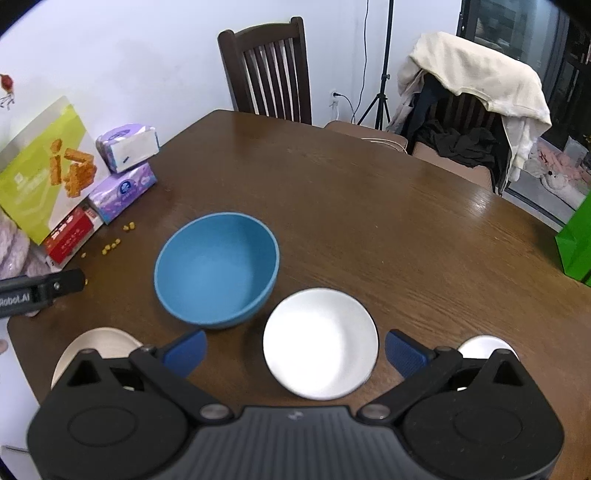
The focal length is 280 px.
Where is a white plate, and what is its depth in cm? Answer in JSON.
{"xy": [320, 343], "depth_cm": 31.2}
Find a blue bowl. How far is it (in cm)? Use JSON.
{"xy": [217, 269], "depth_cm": 37.0}
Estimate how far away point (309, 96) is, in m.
0.997
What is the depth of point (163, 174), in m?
0.527
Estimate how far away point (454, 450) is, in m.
0.039
